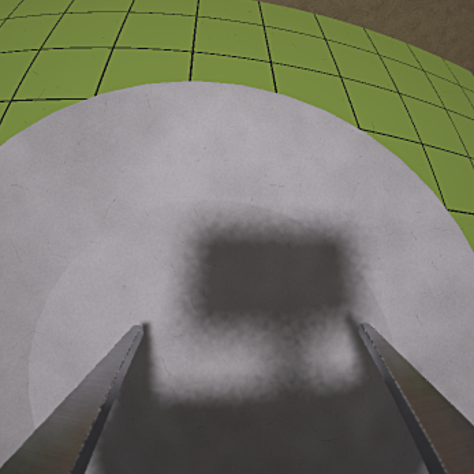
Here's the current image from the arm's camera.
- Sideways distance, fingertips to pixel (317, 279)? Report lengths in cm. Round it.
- About 3 cm right, I think.
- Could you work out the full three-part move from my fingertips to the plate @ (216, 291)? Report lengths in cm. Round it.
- 1 cm left, 1 cm up and 2 cm forward in the gripper frame.
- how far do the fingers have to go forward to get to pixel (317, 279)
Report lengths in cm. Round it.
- About 3 cm along the axis.
